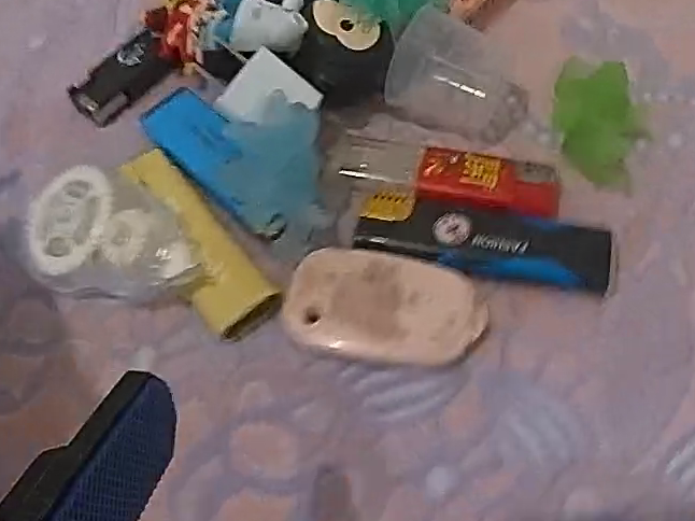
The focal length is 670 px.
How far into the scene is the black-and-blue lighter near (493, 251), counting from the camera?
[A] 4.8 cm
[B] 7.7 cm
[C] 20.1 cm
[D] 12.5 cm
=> [C]
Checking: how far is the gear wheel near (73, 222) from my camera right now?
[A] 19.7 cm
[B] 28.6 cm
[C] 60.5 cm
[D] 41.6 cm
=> [A]
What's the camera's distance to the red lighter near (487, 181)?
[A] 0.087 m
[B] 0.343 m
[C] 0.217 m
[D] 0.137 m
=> [C]
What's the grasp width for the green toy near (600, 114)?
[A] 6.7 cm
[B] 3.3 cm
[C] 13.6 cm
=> [B]
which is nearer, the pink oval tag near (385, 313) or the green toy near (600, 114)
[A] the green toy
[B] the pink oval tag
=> [B]
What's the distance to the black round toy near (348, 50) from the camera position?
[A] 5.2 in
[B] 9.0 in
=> [B]
